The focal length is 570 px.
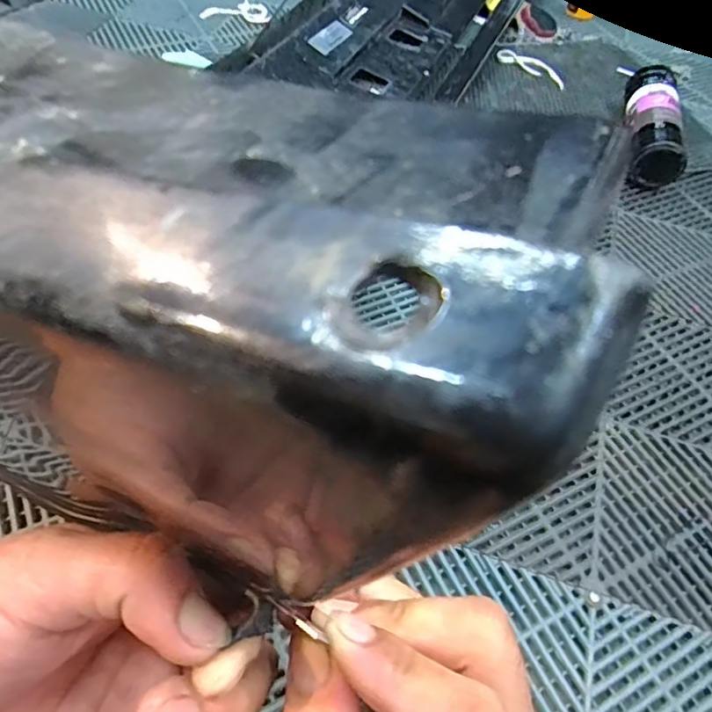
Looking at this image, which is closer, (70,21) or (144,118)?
(144,118)

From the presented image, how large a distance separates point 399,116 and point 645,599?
2.643ft

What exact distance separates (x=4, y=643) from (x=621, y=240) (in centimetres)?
88.9

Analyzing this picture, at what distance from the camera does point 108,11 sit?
1107mm

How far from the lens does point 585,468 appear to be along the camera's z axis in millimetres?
608

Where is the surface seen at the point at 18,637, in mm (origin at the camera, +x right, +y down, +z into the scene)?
(-82, 69, 138)

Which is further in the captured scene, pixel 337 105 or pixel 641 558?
pixel 337 105

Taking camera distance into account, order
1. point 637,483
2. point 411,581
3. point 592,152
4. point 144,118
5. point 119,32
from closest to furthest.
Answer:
point 411,581 < point 637,483 < point 144,118 < point 592,152 < point 119,32

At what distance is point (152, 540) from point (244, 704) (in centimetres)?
5.8

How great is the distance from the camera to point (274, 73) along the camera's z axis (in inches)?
35.37

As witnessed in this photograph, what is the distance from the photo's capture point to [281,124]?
89.4cm

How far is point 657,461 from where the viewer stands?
2.018ft

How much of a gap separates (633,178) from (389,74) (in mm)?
452

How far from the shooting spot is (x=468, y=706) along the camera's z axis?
0.15 m

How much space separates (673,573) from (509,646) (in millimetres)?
475

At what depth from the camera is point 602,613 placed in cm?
51.7

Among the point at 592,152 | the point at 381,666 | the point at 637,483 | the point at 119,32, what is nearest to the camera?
the point at 381,666

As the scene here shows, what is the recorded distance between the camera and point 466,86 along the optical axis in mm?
1004

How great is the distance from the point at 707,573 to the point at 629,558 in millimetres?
73

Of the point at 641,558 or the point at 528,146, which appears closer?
the point at 641,558

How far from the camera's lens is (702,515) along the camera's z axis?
0.58 metres

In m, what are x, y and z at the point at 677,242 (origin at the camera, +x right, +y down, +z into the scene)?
(0.480, -0.170, 0.844)

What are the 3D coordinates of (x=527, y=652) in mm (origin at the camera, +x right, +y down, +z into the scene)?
(151, 261, 496)
